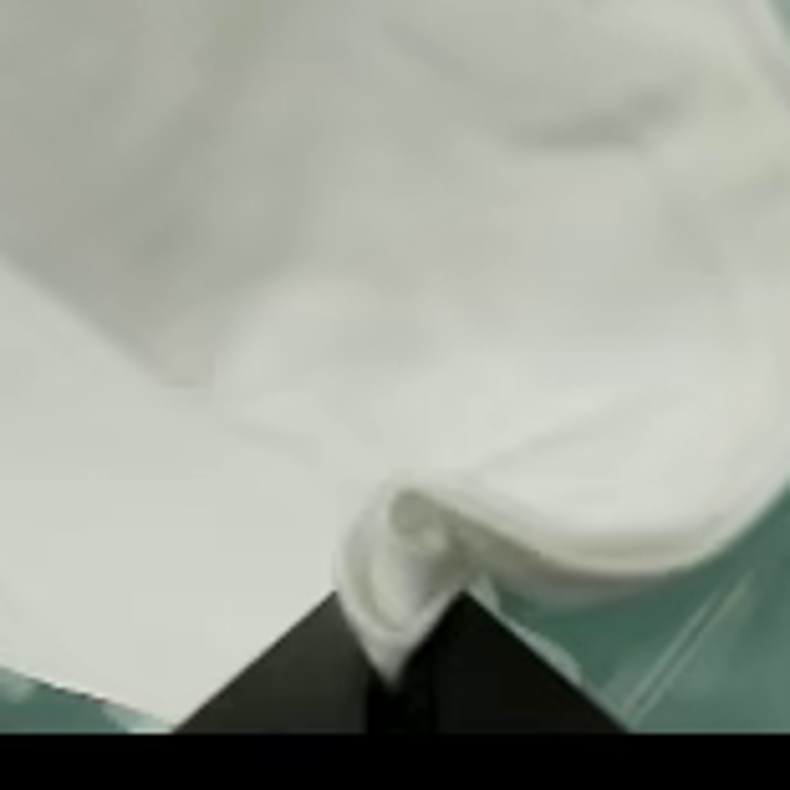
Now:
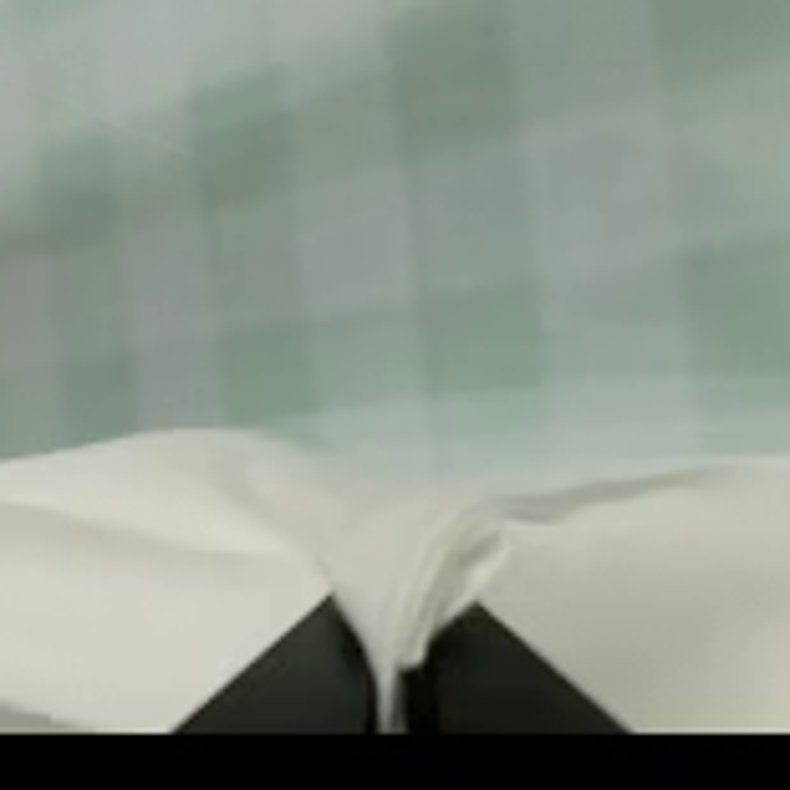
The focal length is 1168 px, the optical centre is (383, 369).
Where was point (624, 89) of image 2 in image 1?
out of view
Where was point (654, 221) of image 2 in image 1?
out of view
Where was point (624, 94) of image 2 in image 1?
out of view
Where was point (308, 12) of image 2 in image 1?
out of view
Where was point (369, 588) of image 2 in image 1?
moved
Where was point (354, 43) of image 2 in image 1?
out of view
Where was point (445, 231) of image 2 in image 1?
out of view
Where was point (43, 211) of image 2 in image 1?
out of view
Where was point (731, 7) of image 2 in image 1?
out of view
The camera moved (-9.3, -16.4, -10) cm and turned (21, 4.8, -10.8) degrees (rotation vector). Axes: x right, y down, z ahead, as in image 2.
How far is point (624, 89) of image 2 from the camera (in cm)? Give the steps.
Match in image 1: out of view, so can't triangulate
Depth: about 30.2 cm
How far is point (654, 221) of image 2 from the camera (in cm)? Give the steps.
Match in image 1: out of view, so can't triangulate
Depth: about 30.0 cm
